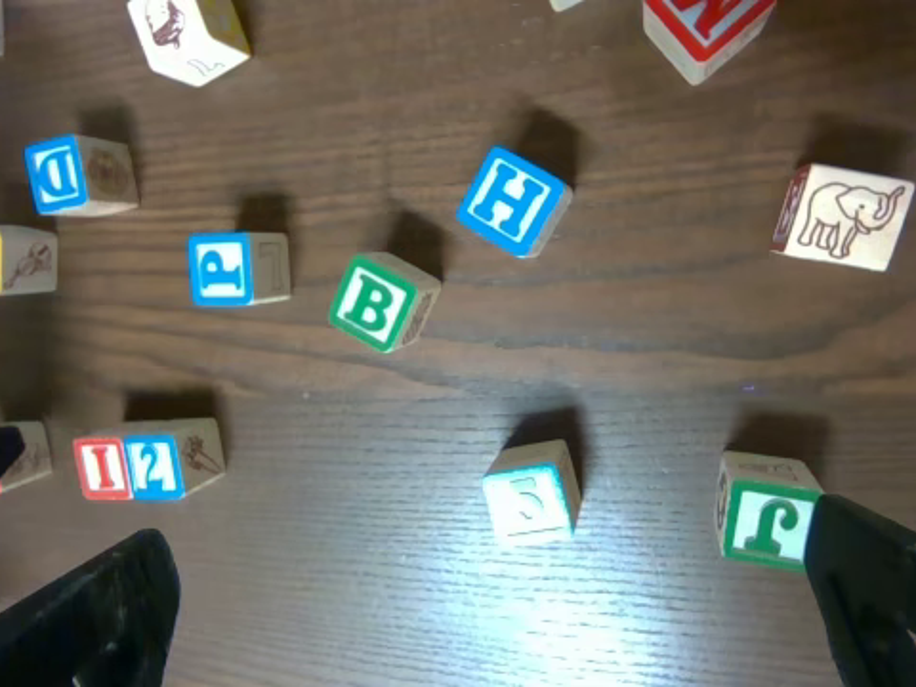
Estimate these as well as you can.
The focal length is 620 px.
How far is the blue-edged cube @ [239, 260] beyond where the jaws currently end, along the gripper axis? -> 17.1 cm
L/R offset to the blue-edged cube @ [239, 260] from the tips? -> left 9.7 cm
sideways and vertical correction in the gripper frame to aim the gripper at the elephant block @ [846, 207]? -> right 11.6 cm and up 2.9 cm
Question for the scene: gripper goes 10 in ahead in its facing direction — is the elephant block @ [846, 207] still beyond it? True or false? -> false
